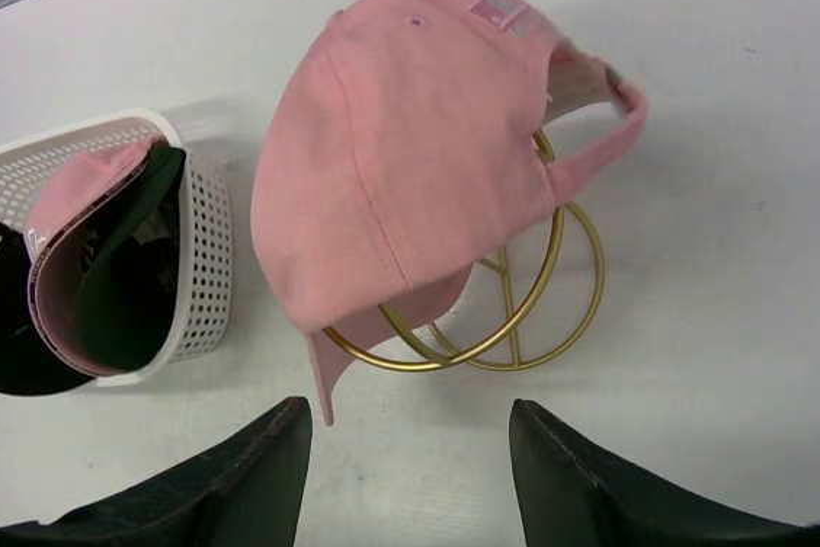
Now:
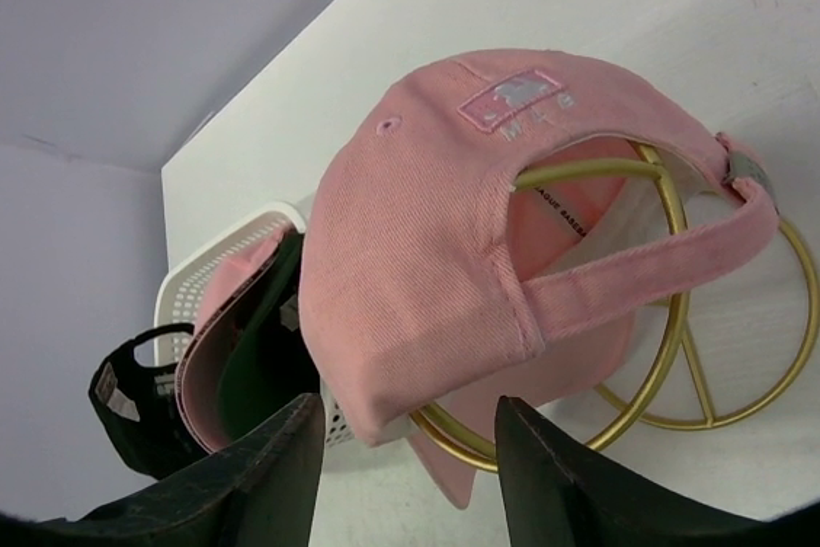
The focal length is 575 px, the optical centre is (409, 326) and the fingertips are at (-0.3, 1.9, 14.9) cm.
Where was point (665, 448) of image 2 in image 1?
[479, 383]
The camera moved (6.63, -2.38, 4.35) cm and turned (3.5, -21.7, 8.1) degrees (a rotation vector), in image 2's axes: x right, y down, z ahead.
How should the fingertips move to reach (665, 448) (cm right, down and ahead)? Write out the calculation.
Same point in image 1: (479, 383)
Lens distortion: small
With the camera's turn undone = (479, 383) rotated by (-3.5, 21.7, -8.1) degrees = (736, 400)
Parallax in x = 736 - 665 = 71 px
Pixels from centre = 736 - 409 = 327 px
Depth = (focal length * move right - pixels from centre * move ahead) / parallax = (575 * 6.63 - 327 * 4.35) / 71 = (3812.25 - 1422.45) / 71 = 2389.8 / 71 = 33.7 cm
Right of the camera = (x - centre x) * depth / focal length = (665 - 409) * 33.7 / 575 = 15.0 cm
Down from the camera = (y - centre y) * depth / focal length = (448 - 326) * 33.7 / 575 = 7.2 cm
Offset = (right, down, depth) - fingertips = (15.0, 7.2, 33.7) - (-0.3, 1.9, 14.9) = (15.3, 5.3, 18.8) cm
Between the fingers? no
